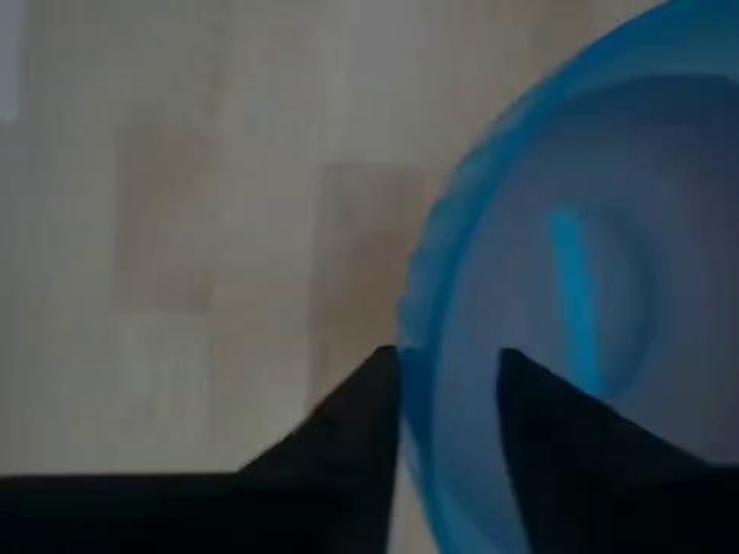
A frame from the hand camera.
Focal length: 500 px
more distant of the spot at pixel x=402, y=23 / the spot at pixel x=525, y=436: the spot at pixel x=402, y=23
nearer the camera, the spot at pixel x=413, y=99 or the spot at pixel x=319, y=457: the spot at pixel x=319, y=457
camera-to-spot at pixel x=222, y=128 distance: 0.215m
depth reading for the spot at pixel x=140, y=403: 0.220m
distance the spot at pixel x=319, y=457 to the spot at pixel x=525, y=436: 0.038m
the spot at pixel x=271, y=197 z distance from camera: 0.215m
